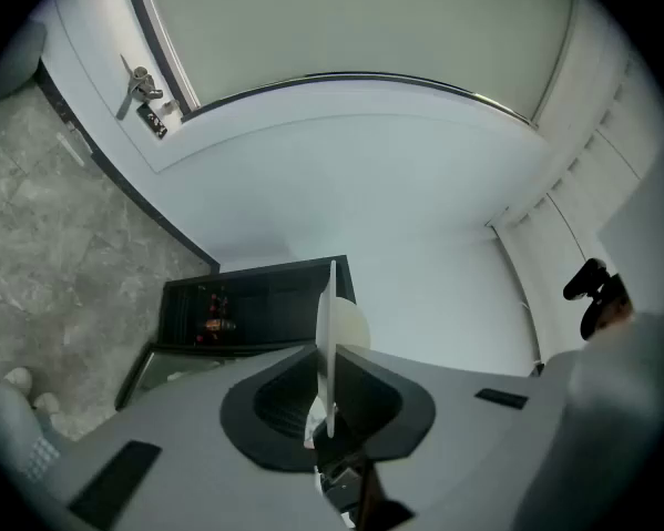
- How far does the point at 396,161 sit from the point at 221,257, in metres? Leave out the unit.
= 1.249
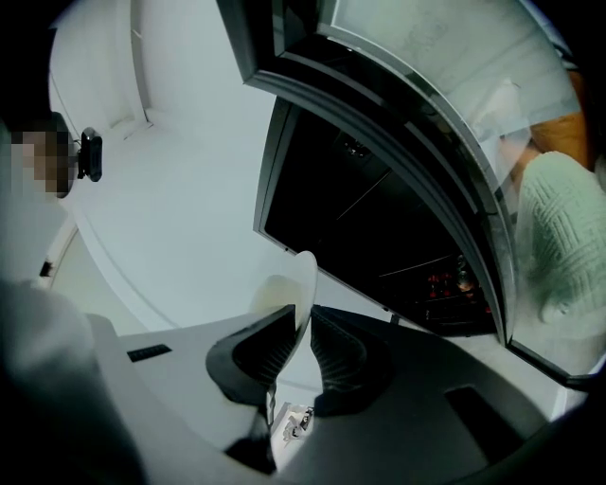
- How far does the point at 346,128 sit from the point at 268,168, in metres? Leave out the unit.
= 0.146
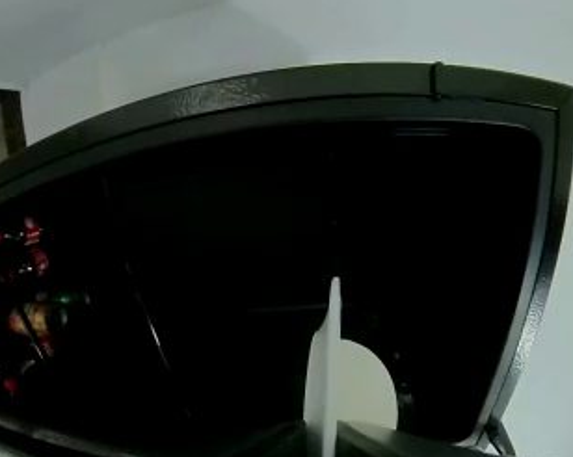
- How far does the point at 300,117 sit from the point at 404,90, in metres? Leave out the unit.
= 0.061
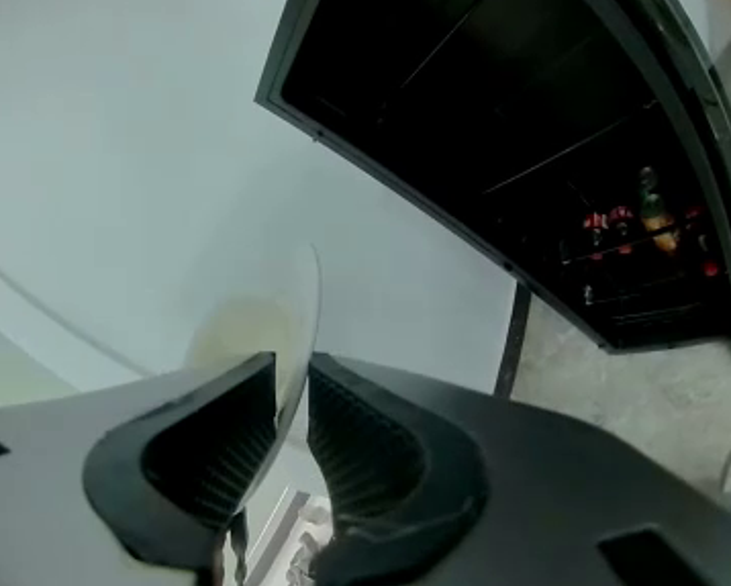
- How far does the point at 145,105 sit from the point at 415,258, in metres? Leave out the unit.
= 0.786
